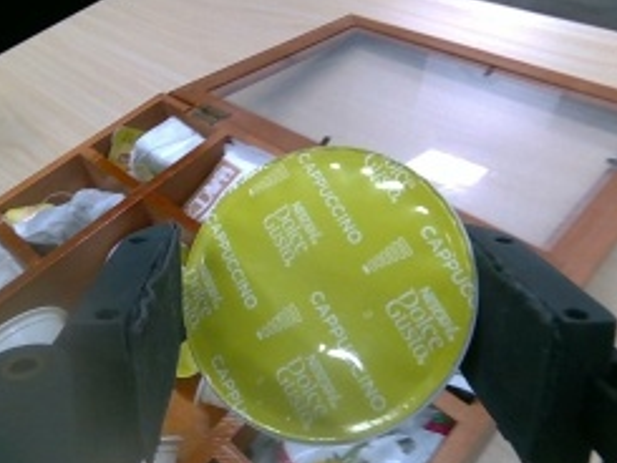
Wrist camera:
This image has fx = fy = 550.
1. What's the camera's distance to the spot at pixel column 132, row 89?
44.8 cm
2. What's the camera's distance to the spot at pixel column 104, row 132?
32.5 cm
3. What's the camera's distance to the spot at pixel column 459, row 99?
37.4 cm
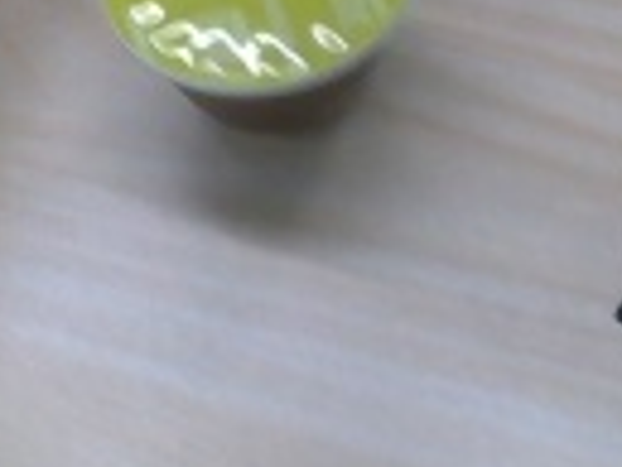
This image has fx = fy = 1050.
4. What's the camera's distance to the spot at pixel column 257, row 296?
18.5 cm
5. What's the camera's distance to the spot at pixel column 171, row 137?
20.0 cm
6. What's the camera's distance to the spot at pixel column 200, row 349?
18.2 cm
